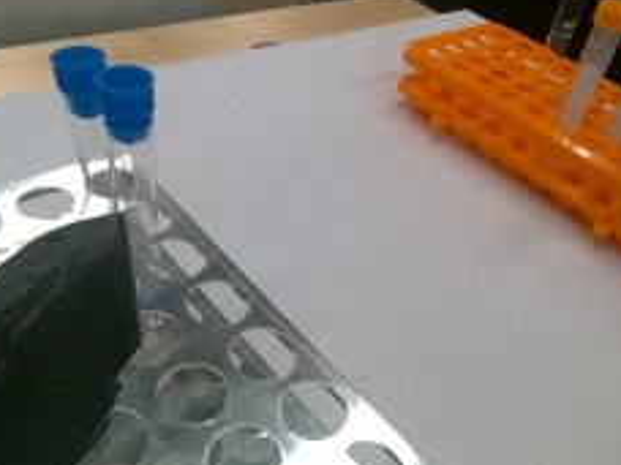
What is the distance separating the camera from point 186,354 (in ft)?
0.565

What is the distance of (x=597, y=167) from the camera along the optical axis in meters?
0.341

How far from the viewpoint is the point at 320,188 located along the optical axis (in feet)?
1.183

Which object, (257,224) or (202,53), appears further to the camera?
(202,53)

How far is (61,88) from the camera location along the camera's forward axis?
7.52 inches

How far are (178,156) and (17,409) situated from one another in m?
0.309

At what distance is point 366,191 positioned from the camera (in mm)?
366

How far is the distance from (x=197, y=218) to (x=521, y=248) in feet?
0.619

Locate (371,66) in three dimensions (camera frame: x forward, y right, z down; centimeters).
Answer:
(49.6, 5.3, -14.1)

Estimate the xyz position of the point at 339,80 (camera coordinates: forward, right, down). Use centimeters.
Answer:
(47.0, 2.4, -12.2)

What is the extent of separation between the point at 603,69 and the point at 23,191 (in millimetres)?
304

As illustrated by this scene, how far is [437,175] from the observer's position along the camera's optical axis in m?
0.391

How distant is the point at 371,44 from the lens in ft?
1.742

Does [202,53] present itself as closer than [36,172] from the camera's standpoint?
No

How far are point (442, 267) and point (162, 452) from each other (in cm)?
20.9

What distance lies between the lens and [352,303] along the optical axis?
0.295m

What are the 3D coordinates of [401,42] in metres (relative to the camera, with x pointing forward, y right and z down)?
(0.545, 0.086, -0.179)

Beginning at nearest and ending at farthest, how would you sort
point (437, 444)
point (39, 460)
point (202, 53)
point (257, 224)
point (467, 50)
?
point (39, 460)
point (437, 444)
point (257, 224)
point (467, 50)
point (202, 53)

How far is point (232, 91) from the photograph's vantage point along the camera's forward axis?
431 millimetres

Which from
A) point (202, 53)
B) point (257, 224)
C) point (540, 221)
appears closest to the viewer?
point (257, 224)

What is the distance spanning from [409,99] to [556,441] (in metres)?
0.270

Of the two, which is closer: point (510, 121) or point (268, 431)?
point (268, 431)

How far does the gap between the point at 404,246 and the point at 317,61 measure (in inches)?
8.72
